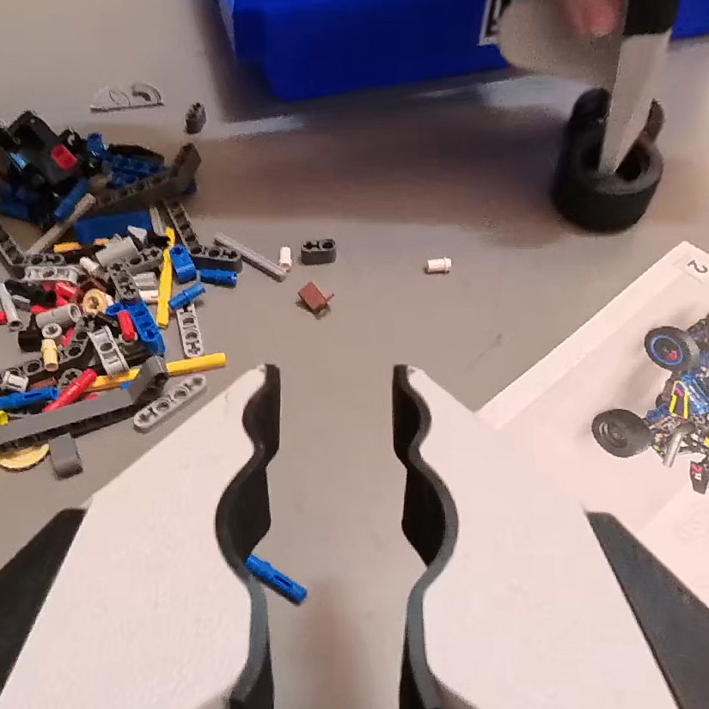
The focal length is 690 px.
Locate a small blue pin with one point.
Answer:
[275,578]

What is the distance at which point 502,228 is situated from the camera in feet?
1.05

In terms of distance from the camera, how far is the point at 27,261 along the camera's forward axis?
0.964 ft

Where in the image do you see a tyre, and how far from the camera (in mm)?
(606, 190), 302 mm

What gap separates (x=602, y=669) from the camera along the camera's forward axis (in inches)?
2.73

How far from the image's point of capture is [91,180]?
321 millimetres

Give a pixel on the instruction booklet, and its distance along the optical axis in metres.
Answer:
(708, 413), 0.256 metres

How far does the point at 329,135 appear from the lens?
14.30 inches

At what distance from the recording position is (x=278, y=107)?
1.238 ft

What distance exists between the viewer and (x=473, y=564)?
0.273 ft

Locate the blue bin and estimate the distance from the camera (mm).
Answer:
(369,12), 351 mm

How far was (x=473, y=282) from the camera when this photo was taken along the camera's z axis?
29.9 centimetres
